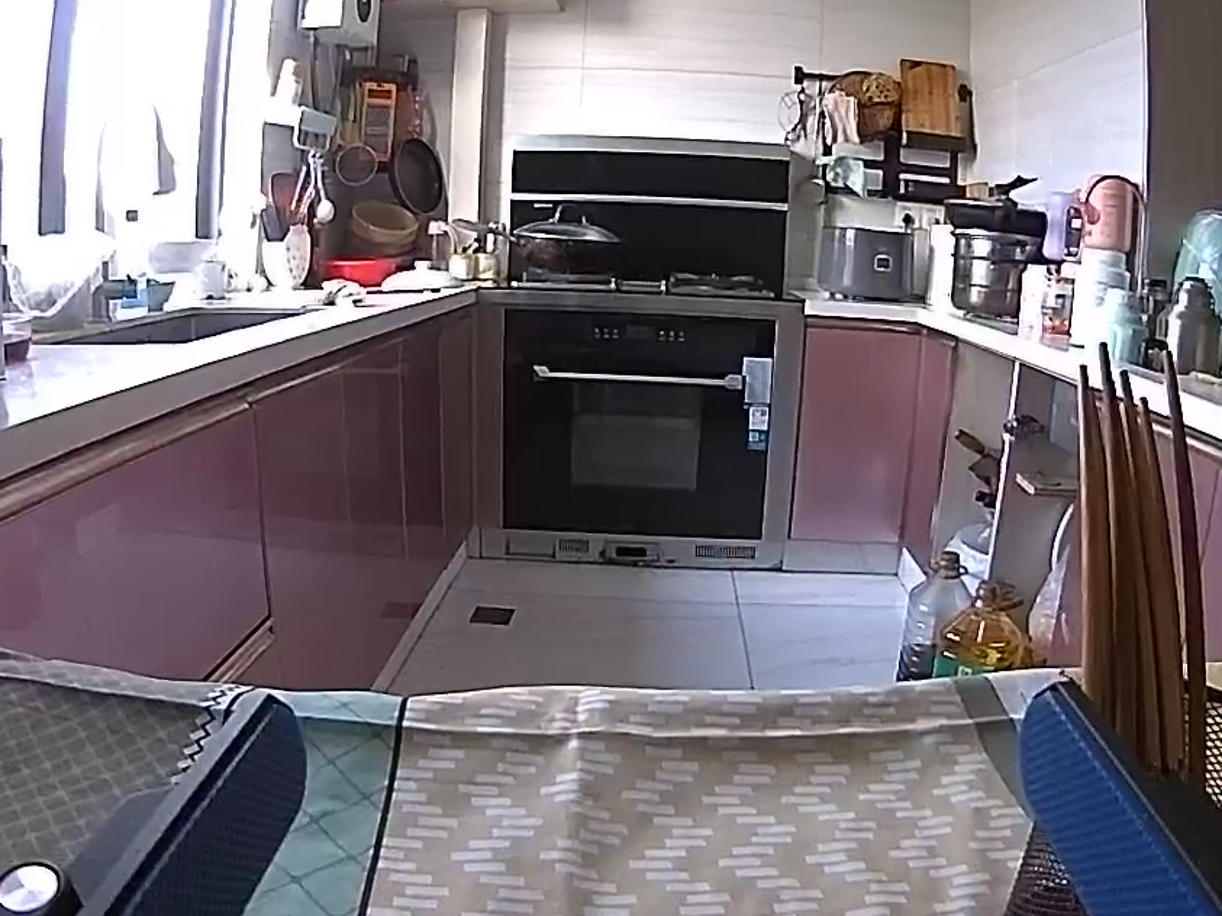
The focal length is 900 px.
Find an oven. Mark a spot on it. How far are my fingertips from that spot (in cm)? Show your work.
Where the fingertips would meet: pixel (658, 677), depth ≈ 13.1 cm
Oven: pixel (642, 416), depth ≈ 247.1 cm
Forward = object depth − fingertip depth = 247.1 − 13.1 = 234.0 cm
Right of the fingertips ≈ -4.7 cm
Down from the fingertips ≈ -11.0 cm
Distance = √(forward² + right² + down²) = √(234.0² + (-4.7)² + (-11.0)²) = 234.3 cm
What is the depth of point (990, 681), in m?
0.434
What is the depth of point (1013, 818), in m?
0.339
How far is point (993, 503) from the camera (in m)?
1.880
